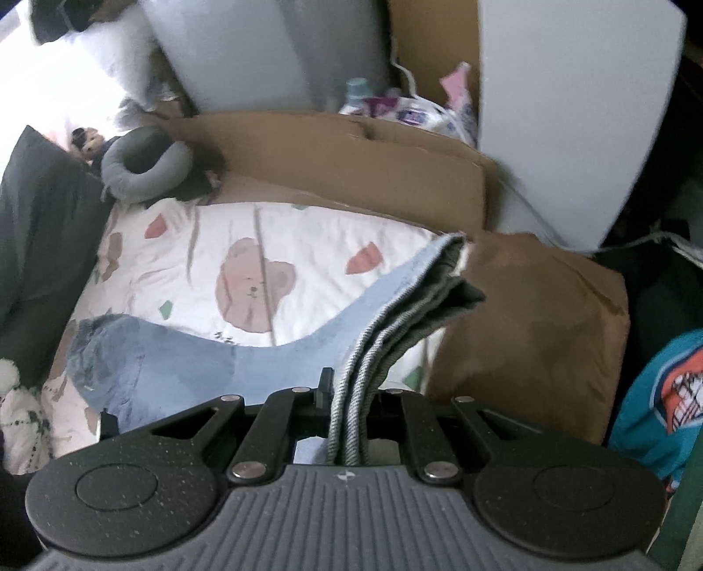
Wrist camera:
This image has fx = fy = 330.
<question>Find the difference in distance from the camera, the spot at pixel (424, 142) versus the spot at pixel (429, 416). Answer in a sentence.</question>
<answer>Relative to the spot at pixel (429, 416), the spot at pixel (424, 142) is further back by 381 mm.</answer>
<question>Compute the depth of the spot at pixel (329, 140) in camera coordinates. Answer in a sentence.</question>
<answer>The spot at pixel (329, 140) lies at roughly 541 mm from the camera.</answer>
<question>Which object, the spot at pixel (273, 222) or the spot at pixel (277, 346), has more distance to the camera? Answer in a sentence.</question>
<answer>Comparing the spot at pixel (273, 222) with the spot at pixel (277, 346), the object at greater depth is the spot at pixel (273, 222).</answer>
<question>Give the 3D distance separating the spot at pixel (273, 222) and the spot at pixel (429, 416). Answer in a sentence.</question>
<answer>The actual distance between the spot at pixel (273, 222) and the spot at pixel (429, 416) is close to 678 mm.</answer>
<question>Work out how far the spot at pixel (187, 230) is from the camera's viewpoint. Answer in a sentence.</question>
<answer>The spot at pixel (187, 230) lies at roughly 738 mm from the camera.</answer>
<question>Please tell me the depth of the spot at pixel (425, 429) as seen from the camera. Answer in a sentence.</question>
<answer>Looking through the camera, the spot at pixel (425, 429) is about 73 mm away.</answer>
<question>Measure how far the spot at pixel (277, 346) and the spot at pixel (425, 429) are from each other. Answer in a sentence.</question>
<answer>As the crow flies, the spot at pixel (277, 346) to the spot at pixel (425, 429) is 509 mm.</answer>
